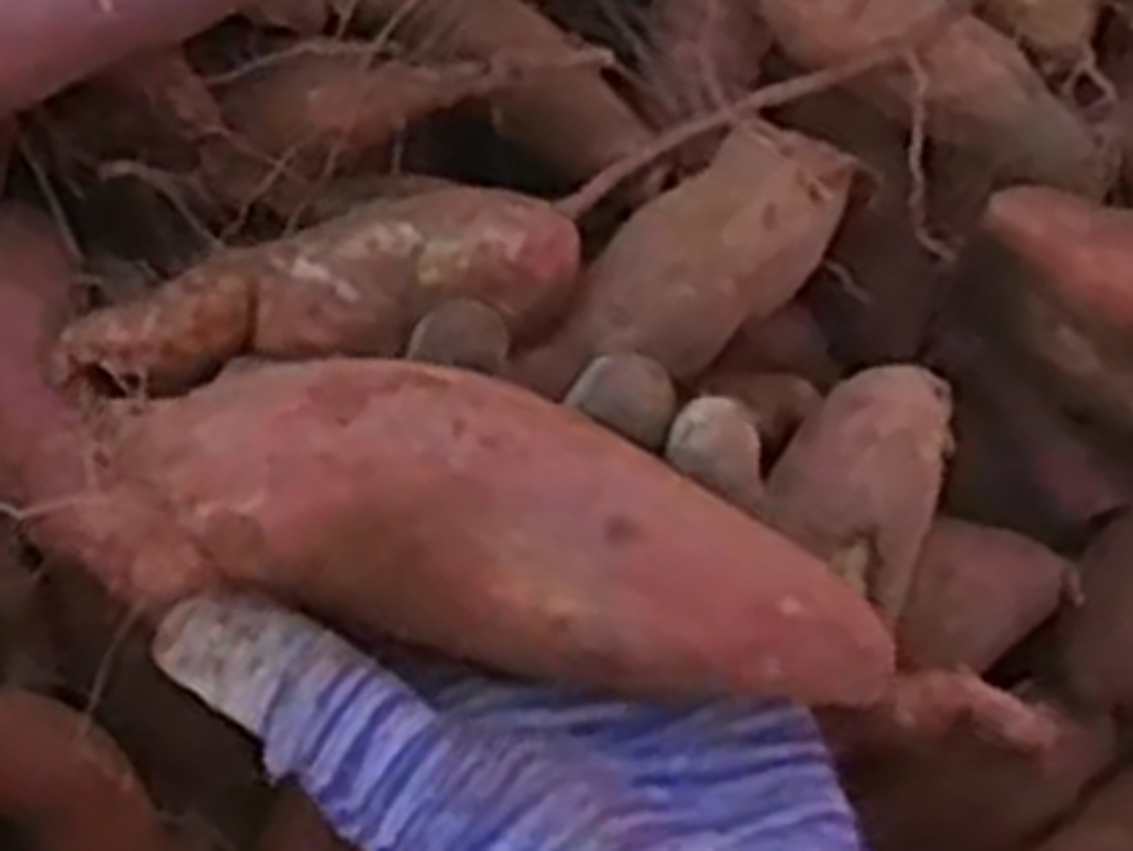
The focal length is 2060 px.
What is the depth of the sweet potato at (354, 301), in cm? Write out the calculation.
Edges: (71, 328), (581, 251)
Physical size ≈ 11.7 cm
Apparent size = √((581 − 71)² + (328 − 251)²) = 516 px
Distance from the camera = focal length × physical size ÷ apparent size = 2060 × 11.7 ÷ 516 = 46.7 cm
